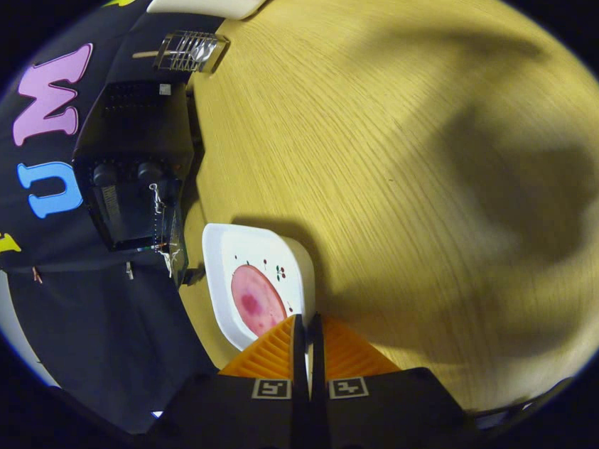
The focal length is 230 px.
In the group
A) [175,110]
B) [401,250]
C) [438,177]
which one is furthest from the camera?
[175,110]

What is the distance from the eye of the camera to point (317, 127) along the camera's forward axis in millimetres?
145

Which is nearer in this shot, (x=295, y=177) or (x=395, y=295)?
(x=395, y=295)

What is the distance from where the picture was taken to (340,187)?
5.54 inches

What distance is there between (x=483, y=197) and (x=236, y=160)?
22.3 centimetres

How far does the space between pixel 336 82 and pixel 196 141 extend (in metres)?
0.261

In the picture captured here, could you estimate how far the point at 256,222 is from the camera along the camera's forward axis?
0.712ft

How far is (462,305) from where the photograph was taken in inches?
3.60

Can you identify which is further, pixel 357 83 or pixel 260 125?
pixel 260 125

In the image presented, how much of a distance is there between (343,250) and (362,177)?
0.179ft

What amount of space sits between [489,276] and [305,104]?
17.4 cm

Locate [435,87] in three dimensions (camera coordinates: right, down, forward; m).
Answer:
(0.070, -0.082, 0.081)

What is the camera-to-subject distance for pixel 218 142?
0.252 metres

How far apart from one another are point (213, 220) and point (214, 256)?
6.6 cm

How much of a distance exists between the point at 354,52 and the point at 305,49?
52 millimetres

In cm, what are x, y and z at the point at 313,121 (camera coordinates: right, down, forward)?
(0.9, -8.4, 14.7)

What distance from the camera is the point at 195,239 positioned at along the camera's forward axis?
1.213 ft

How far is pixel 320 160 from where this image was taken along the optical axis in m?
0.148

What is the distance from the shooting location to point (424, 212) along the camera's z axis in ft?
0.343

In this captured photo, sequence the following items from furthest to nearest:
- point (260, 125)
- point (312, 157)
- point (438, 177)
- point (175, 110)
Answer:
point (175, 110), point (260, 125), point (312, 157), point (438, 177)

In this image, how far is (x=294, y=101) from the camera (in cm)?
15.5

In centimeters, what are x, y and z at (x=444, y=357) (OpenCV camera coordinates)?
(8.9, 9.8, 9.7)

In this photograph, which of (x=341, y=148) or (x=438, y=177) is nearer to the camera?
(x=438, y=177)
